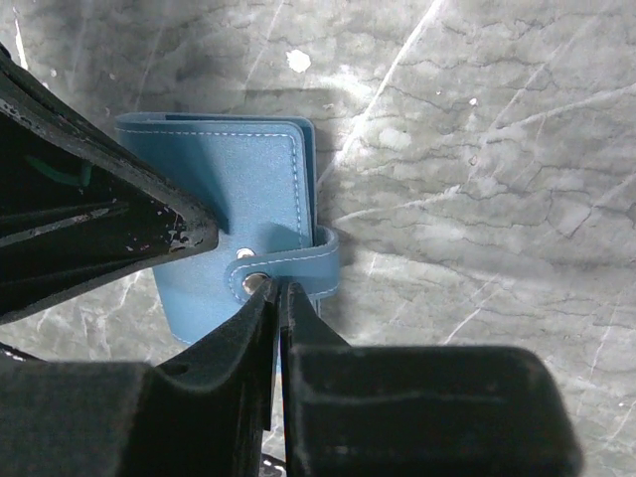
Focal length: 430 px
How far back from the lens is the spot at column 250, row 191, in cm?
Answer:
14.5cm
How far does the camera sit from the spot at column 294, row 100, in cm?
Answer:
14.5cm
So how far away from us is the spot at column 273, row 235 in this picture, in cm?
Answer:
15.1cm
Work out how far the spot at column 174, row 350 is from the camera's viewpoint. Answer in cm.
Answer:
23.4cm
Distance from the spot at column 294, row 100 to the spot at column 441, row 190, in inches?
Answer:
2.3in
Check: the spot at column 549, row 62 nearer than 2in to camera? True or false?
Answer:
false
